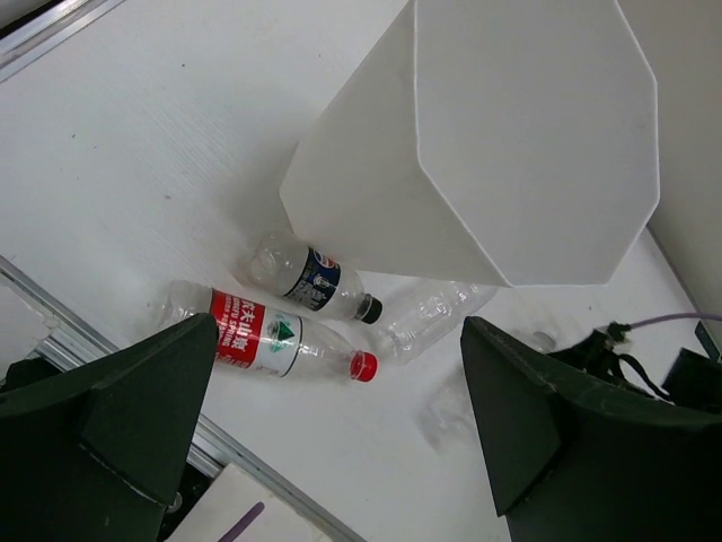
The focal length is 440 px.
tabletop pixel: (147, 147)
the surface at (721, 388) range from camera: 452 mm
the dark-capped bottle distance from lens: 431 mm
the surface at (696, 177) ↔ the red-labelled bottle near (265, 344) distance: 724 mm
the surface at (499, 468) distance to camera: 112 mm
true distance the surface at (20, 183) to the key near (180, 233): no key in this image
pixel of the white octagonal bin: (372, 192)
